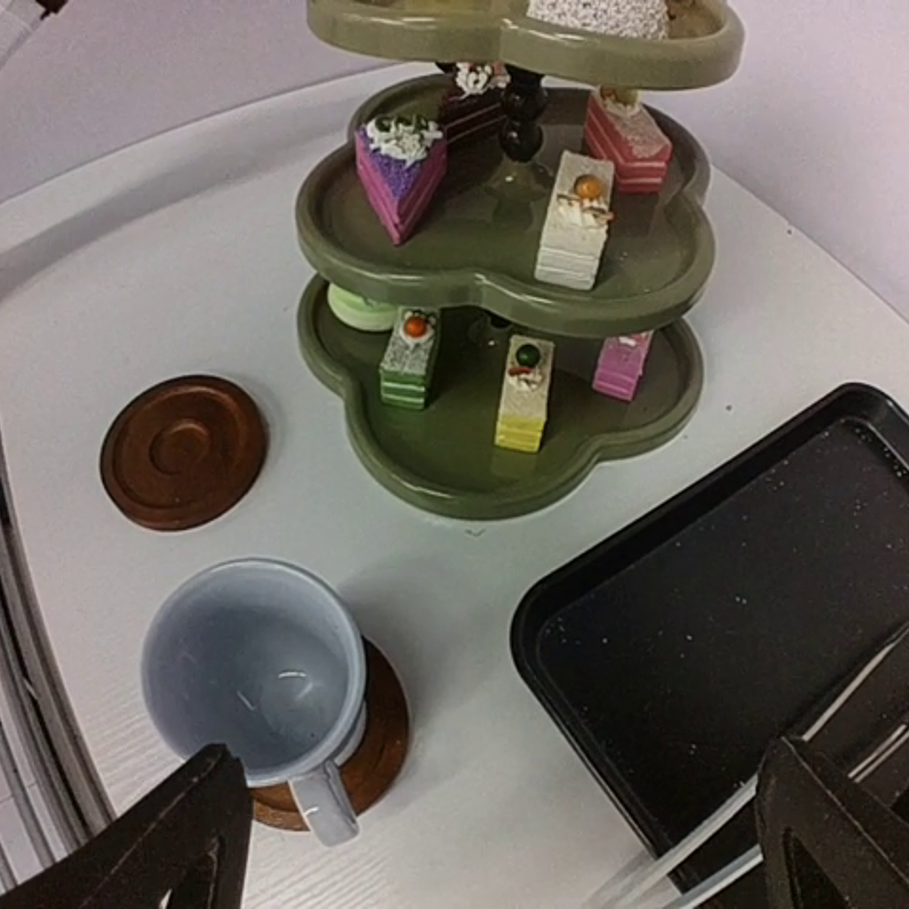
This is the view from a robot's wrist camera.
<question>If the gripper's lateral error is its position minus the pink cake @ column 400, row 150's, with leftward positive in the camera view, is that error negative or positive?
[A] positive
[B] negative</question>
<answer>B</answer>
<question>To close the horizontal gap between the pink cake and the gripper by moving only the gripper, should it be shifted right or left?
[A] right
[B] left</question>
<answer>B</answer>
